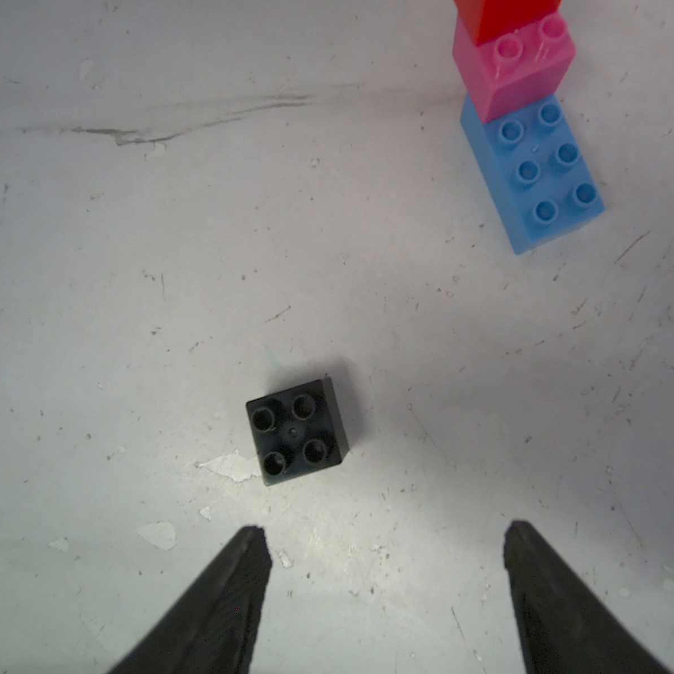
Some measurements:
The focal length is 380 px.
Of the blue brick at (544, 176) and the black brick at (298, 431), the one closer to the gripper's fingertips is the black brick.
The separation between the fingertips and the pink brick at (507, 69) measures 146 mm.
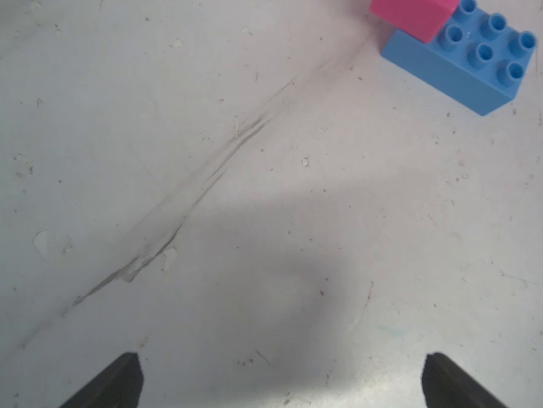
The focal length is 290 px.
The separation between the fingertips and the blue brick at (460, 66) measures 143 mm.
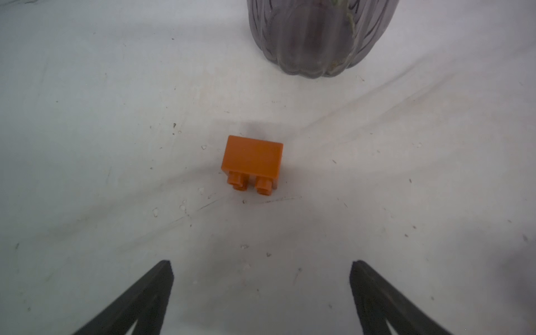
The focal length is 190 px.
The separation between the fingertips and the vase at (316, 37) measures 133 mm.
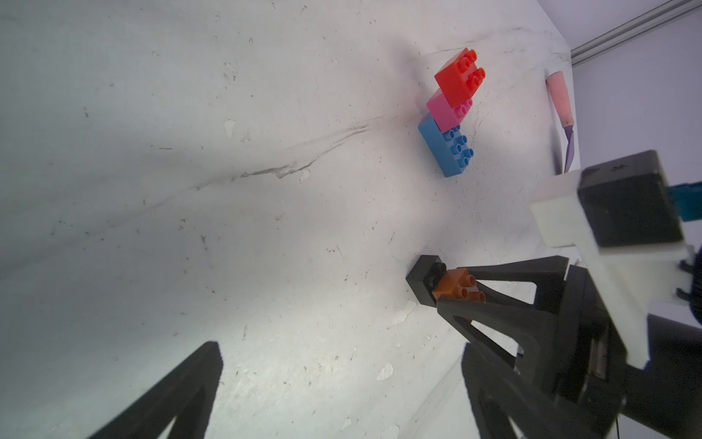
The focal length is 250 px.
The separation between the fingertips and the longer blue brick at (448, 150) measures 219 mm.
